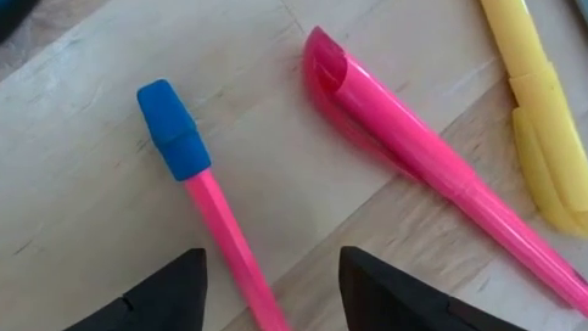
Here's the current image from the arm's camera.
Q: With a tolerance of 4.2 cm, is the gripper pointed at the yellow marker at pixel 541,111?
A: nope
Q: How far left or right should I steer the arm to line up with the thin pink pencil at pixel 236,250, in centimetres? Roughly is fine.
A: 1 cm to the left
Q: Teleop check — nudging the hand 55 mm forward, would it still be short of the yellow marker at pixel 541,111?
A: nope
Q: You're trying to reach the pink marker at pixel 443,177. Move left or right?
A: right
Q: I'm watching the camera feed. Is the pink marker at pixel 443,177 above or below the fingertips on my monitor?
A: above
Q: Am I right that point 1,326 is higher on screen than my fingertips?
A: nope
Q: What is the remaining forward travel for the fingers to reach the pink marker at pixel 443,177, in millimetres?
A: 14 mm
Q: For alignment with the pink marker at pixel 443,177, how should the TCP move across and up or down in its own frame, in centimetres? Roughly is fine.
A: 5 cm to the right / 2 cm up
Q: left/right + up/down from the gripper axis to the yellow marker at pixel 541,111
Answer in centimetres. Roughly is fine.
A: 8 cm to the right / 4 cm up
